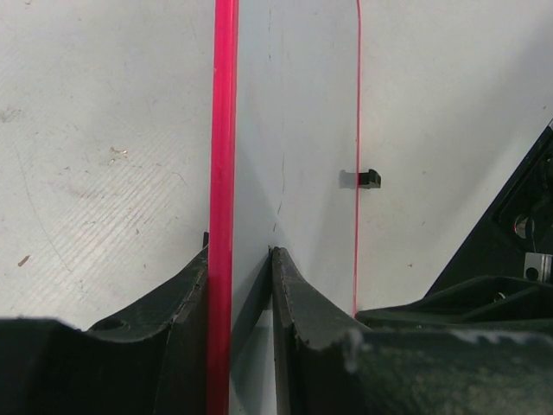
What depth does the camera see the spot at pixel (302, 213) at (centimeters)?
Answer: 18.9 cm or so.
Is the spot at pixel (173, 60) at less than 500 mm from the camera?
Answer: yes
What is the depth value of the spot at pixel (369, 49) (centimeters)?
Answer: That's 41.4 cm.
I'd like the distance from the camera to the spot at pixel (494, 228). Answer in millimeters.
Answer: Around 456 mm.
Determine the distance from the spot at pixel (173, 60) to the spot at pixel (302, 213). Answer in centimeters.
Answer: My estimate is 24.6 cm.
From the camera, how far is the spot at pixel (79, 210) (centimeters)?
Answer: 33.1 cm, roughly.
